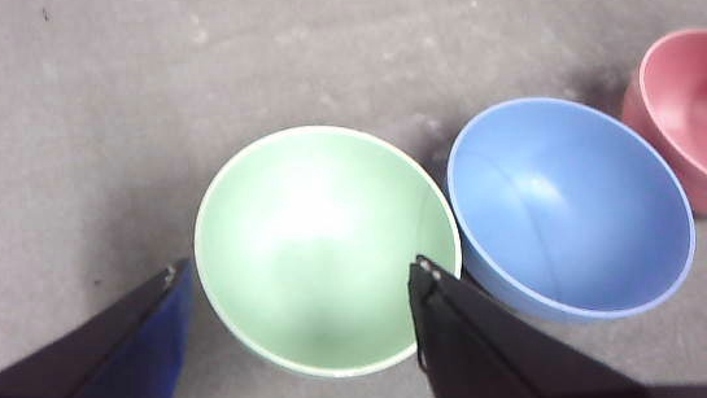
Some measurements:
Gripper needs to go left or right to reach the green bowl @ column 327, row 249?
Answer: right
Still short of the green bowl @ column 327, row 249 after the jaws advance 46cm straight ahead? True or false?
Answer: False.
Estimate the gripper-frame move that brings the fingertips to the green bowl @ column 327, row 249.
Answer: 1.8cm right, 12.8cm down and 23.9cm forward.
